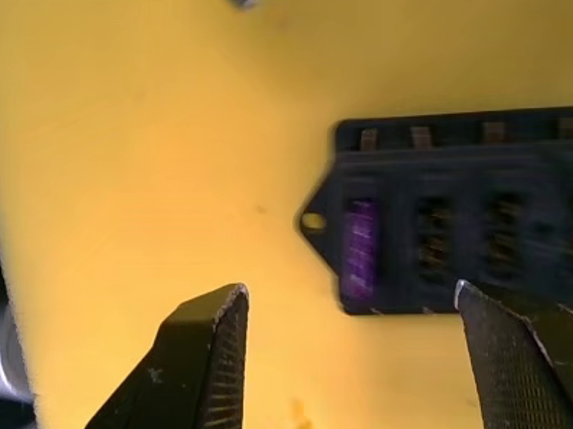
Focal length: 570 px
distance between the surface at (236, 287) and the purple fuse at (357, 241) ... 2.7 cm
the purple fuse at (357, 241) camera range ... 11.4 cm
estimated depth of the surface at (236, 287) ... 10.2 cm
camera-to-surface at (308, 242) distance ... 12.6 cm
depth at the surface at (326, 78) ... 12.7 cm
